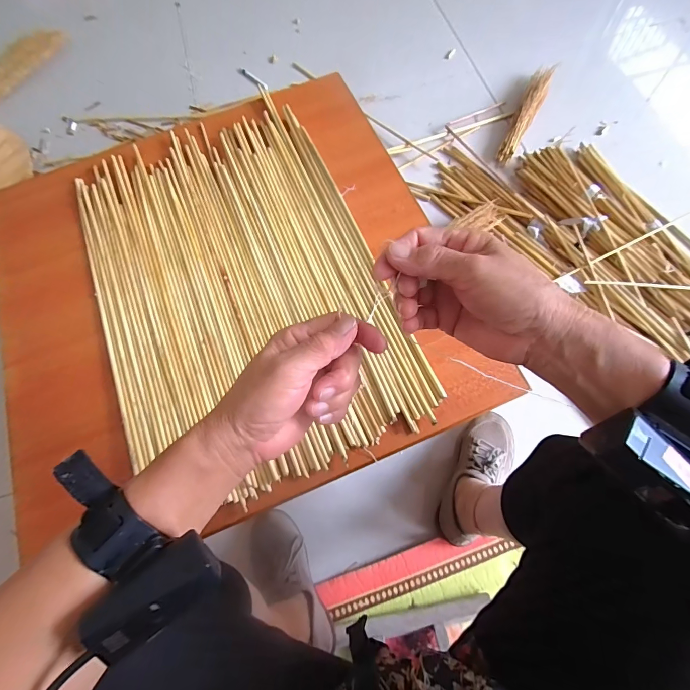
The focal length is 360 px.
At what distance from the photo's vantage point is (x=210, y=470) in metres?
0.251

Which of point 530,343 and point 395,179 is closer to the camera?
point 530,343

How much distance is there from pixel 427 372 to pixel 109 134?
1156 mm

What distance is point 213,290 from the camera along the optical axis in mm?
574

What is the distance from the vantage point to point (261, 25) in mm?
1145

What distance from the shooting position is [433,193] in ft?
2.941

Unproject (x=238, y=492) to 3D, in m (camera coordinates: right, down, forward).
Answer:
(-0.137, 0.190, 0.469)

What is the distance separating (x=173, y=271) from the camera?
590 millimetres

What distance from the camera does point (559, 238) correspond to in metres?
0.815

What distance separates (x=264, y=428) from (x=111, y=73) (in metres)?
1.395

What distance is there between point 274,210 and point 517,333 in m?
0.494

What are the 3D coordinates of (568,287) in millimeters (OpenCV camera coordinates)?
(481, -123, 784)

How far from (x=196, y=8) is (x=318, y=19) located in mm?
426

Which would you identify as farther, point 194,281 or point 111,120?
point 111,120

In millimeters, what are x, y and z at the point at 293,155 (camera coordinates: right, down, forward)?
(-90, -335, 643)

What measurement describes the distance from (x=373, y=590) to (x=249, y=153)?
801 mm

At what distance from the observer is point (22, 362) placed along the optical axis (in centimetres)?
56.5

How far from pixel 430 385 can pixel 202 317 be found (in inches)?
13.98

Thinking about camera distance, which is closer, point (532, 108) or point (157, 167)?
point (157, 167)

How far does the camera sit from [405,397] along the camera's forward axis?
49.7 centimetres

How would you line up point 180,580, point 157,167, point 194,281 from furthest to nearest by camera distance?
point 157,167
point 194,281
point 180,580

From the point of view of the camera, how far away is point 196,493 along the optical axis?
0.821 feet

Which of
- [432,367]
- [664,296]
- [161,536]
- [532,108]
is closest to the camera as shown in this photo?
[161,536]
